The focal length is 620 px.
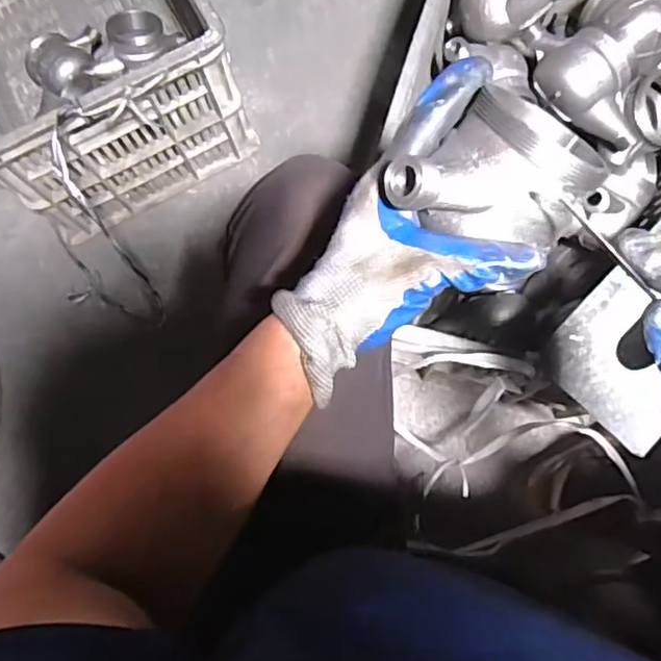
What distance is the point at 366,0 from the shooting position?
924mm

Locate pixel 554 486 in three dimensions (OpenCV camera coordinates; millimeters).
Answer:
(254, 175, 725)

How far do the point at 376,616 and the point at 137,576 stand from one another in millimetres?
130

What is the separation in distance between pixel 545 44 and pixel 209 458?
1.855 feet

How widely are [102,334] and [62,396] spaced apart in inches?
3.67

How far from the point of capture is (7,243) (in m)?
0.875

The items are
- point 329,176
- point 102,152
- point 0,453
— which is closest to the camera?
point 329,176

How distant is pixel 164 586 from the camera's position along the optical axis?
0.968 feet

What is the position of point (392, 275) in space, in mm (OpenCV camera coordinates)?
(30, -27, 302)

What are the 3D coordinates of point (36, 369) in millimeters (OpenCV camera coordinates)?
(-390, 49, 838)

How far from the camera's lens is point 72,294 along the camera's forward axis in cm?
85.7

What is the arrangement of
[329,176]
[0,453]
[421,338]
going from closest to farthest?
[329,176] < [421,338] < [0,453]

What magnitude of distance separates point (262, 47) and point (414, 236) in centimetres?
74.1

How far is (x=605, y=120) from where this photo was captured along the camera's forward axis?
62.9 centimetres

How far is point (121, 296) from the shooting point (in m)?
0.858

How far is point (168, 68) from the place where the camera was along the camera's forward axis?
638mm

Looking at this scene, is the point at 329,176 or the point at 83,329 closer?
the point at 329,176

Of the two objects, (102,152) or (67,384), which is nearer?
(102,152)

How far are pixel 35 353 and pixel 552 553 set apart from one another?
27.37 inches

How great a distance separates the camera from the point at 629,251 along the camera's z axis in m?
0.280

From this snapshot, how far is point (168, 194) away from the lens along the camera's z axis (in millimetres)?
876

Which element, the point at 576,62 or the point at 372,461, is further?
the point at 576,62

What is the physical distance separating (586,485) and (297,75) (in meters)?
0.678
